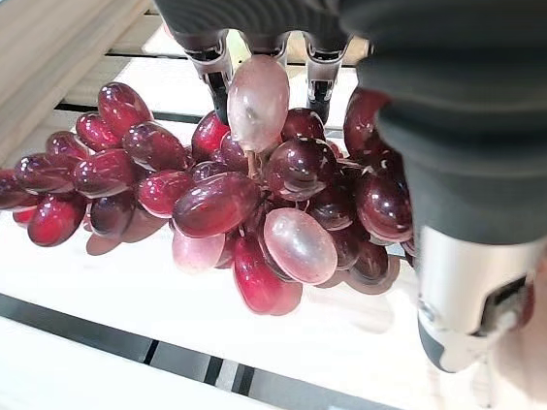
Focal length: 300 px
As for the spot at (492, 65) and the spot at (226, 69), the farther away is the spot at (226, 69).
The depth of the spot at (90, 89) is 0.280 m.
The distance separating the spot at (435, 222) and the spot at (90, 89) is roughly 0.310 m.
As far as I can tell, the spot at (384, 224) is 0.101 m from the camera.
Measured from the camera, the spot at (435, 222) is 0.062 m away.
In the real scene, the spot at (226, 69) and the spot at (492, 65) are separated by 0.112 m, point to point.
The distance from the camera to the spot at (387, 138) comes out to 0.062 m.
